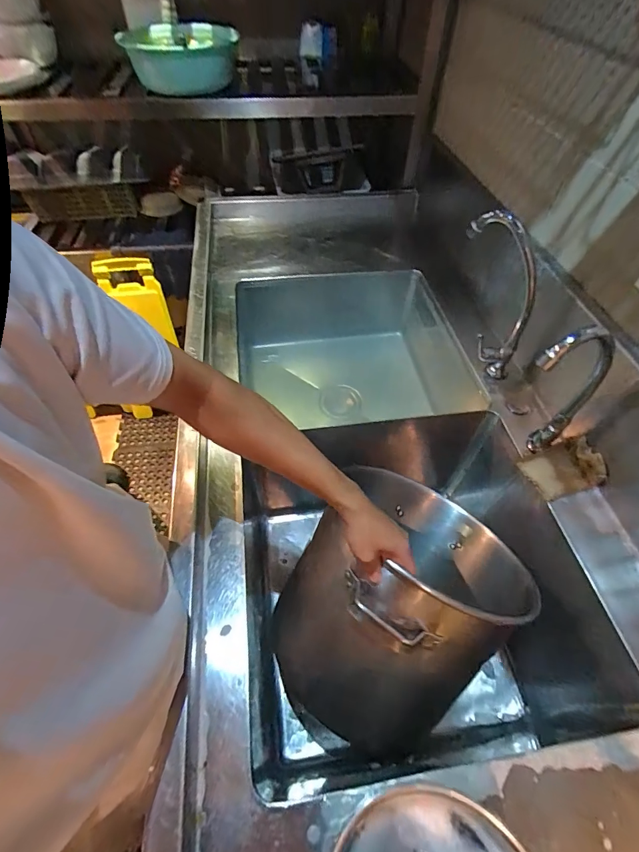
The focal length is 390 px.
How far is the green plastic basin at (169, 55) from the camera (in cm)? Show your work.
Endpoints: (115, 41), (239, 41)
True size ≈ 36.7 cm
Size in the image = 239 − 115 = 124 px
Depth = focal length × true size ÷ size in the image = 390 × 36.7 ÷ 124 = 115.4 cm
